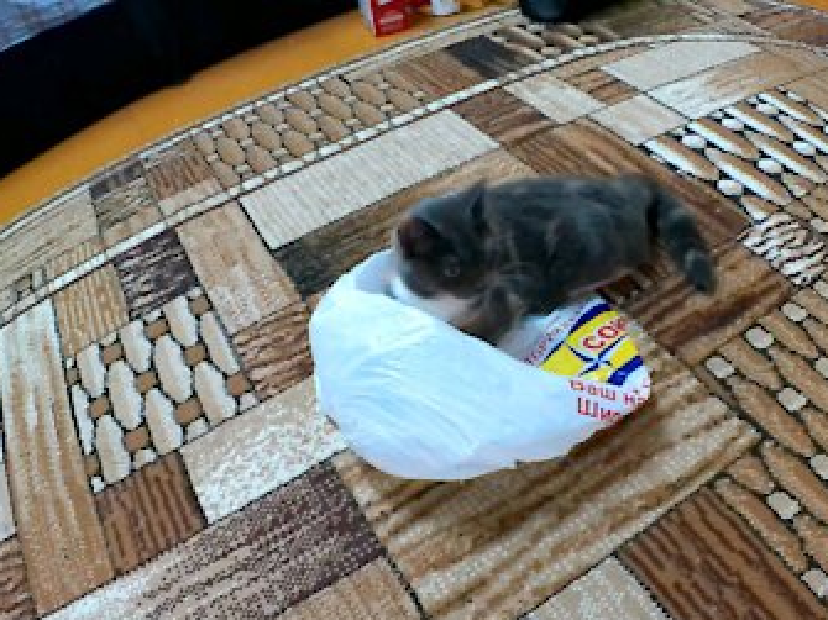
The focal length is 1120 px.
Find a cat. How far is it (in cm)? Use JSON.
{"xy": [537, 248], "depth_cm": 117.1}
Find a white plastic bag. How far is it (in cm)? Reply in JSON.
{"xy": [465, 381], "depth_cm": 100.7}
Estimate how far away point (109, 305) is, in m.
1.293
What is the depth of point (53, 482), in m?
1.140
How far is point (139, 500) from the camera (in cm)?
110.4
